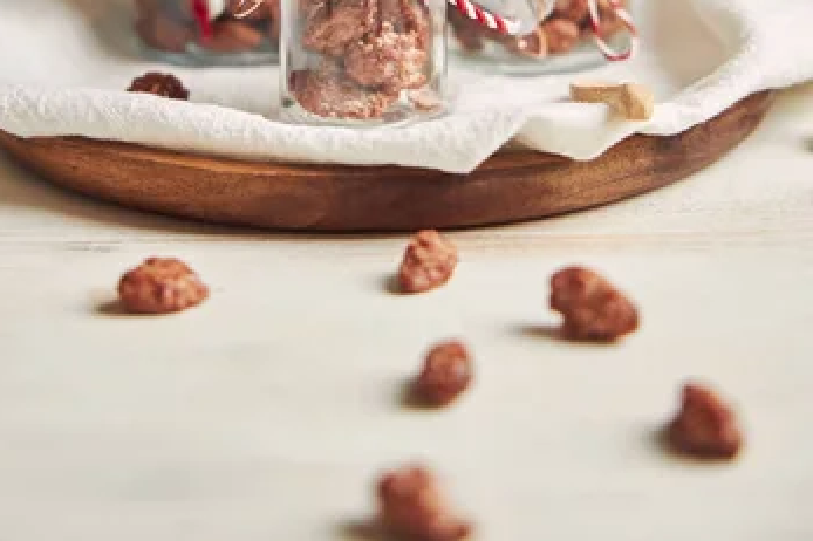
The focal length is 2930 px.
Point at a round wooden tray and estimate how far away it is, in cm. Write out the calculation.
Location: (376, 186)
Endpoints: (24, 165), (762, 115)
Size in pixels = sqrt((762 - 24)^2 + (165 - 115)^2) = 740 px
Real size: about 25.3 cm
Distance = focal length * real size / size in pixels = 2930 * 25.3 / 740 = 100.2 cm
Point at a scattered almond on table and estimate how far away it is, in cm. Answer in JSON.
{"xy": [418, 511], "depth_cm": 82.3}
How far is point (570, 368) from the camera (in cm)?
90.7
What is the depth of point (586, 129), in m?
1.00
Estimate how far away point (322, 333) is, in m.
0.93
